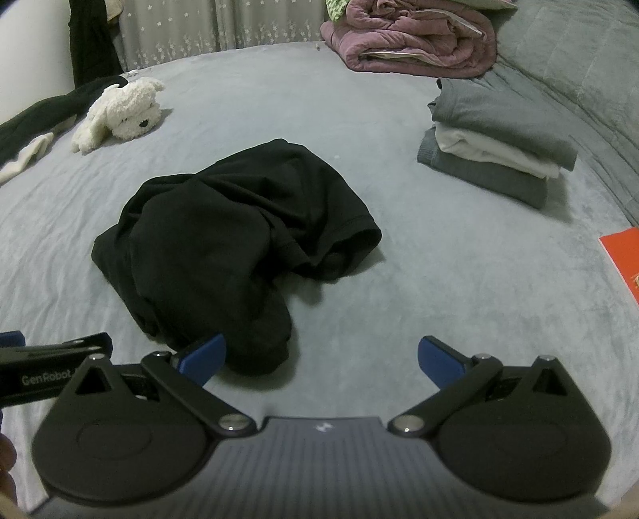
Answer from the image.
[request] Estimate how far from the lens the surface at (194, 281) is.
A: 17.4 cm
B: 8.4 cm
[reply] A
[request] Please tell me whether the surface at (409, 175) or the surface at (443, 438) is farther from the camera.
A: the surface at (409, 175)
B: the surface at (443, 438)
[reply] A
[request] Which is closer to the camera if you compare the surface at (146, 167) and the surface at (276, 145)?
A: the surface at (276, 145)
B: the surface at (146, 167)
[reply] A
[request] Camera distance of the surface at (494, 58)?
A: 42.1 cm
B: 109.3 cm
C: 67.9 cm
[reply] C
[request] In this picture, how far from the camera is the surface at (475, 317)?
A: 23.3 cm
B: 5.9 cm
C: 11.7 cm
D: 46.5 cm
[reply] A
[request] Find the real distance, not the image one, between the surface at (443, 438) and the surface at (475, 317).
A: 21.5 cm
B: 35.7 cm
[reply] A
